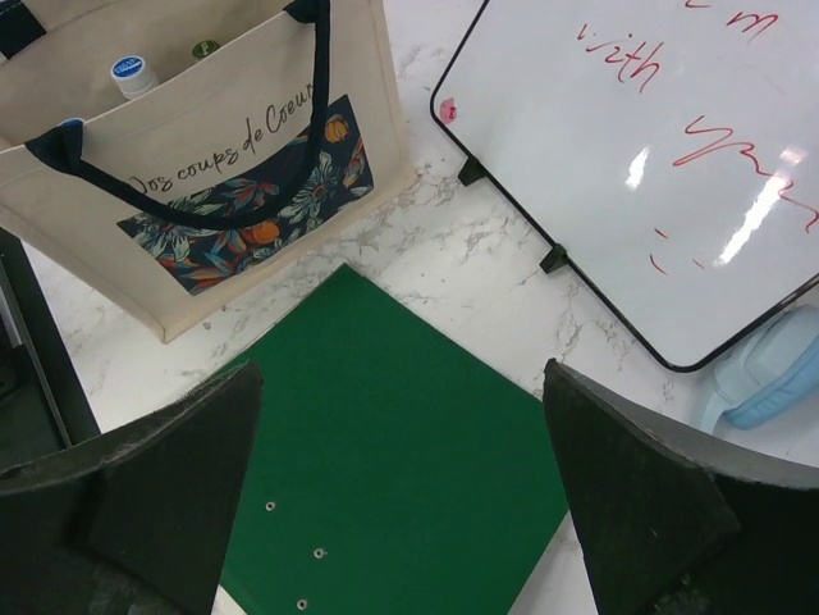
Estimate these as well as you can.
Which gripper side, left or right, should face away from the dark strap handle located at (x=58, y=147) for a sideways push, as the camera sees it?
Right
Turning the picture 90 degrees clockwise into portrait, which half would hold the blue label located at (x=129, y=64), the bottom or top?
Top
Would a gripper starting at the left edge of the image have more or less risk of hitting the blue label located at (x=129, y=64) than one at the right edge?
More
